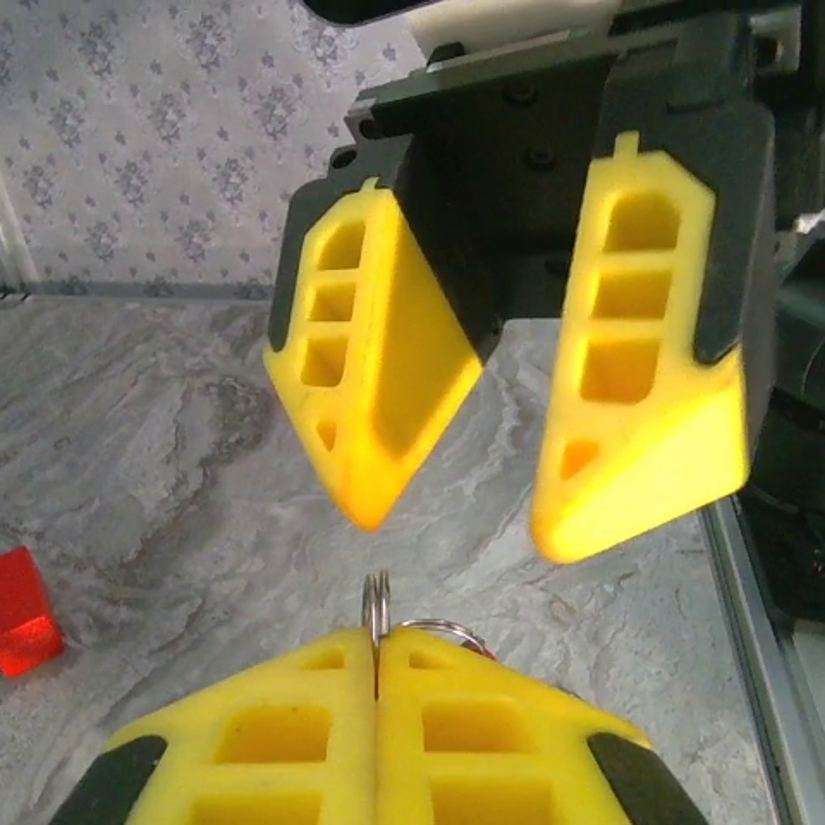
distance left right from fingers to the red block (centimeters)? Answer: left: 17.1
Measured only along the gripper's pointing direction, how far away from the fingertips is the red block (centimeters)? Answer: 18.0
